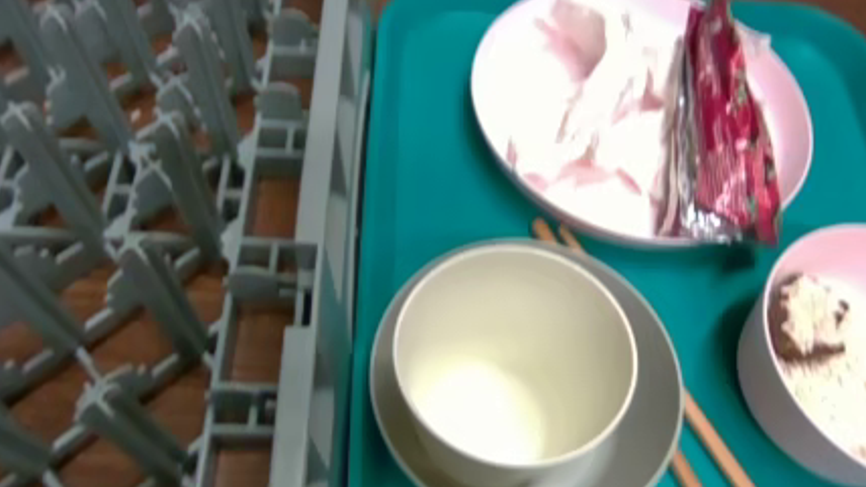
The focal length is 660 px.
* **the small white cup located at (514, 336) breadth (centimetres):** 8
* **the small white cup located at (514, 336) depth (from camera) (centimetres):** 21
